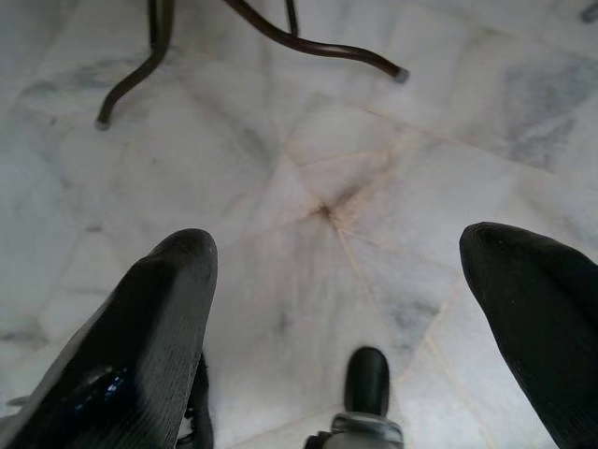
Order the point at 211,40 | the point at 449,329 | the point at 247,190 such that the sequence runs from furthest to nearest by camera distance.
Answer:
1. the point at 211,40
2. the point at 247,190
3. the point at 449,329

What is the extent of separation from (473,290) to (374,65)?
2.265ft

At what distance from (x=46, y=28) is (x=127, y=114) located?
31.4 cm

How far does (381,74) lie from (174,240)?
77.1cm

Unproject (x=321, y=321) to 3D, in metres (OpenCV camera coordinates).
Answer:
(0.038, 0.169, 0.651)

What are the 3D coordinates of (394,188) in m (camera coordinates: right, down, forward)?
(0.173, -0.062, 0.691)

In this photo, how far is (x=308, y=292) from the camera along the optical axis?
66.6cm

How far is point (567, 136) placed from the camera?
686 millimetres

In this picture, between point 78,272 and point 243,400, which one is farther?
point 78,272

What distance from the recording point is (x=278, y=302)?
669mm

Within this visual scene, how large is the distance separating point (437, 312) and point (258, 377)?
32.1cm

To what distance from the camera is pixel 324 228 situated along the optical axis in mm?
689

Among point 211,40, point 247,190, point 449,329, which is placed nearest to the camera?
point 449,329

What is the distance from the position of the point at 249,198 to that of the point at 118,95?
0.341 m

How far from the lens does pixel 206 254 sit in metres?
0.092

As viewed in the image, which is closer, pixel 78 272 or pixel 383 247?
pixel 383 247

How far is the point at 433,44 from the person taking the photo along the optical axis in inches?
31.39

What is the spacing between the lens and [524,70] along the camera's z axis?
0.763 meters

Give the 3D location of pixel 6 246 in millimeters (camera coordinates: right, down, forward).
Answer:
(-633, 51, 811)

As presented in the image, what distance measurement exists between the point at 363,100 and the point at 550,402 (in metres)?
0.740

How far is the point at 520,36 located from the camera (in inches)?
31.46

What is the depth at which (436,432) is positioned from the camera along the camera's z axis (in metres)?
0.586
